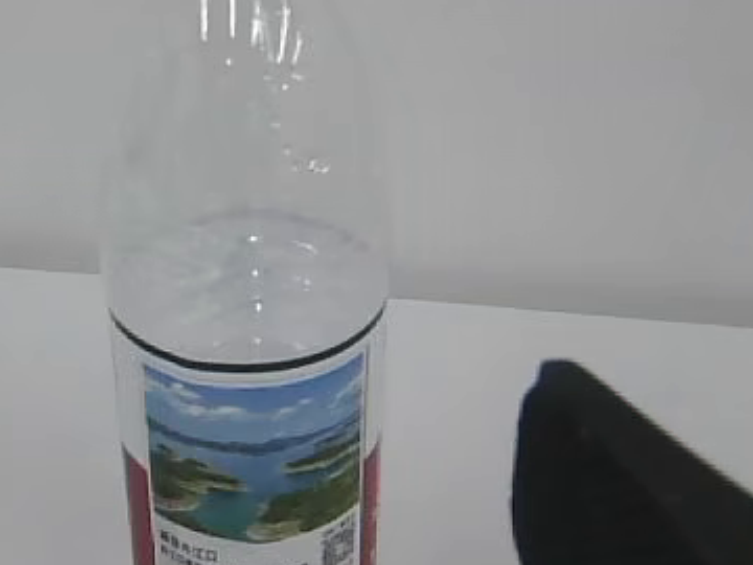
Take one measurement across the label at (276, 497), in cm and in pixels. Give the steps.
True span ≈ 5.7 cm
Edge pixels: (131, 502), (375, 494)
Span in pixels = sqrt((375 - 131)^2 + (502 - 494)^2) = 244 px
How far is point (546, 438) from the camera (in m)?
0.106
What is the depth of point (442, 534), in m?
0.329
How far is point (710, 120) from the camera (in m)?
0.415
